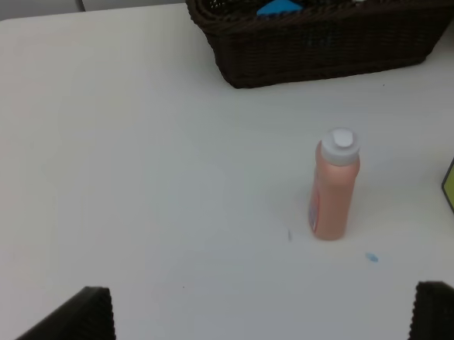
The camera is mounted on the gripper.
If I want the jaws centered on the dark basket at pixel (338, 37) vertically in the wrist view, how far up or down do I go? Nudge it 2.2 cm up.
From the wrist camera view, how far is the pink bottle from the fingertips? Looks like 23.3 cm.
how far do the fingers have to go forward to get to the dark basket Looks like 43.4 cm.
By how much, and which way, is the dark basket off to the side of the gripper? 9.7 cm to the right.
